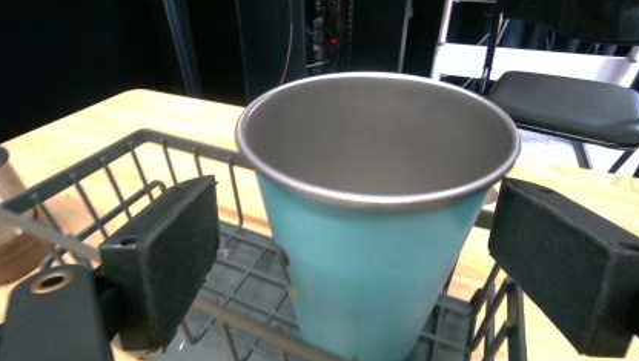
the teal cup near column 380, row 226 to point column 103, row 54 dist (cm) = 144.8
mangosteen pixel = Not in view.
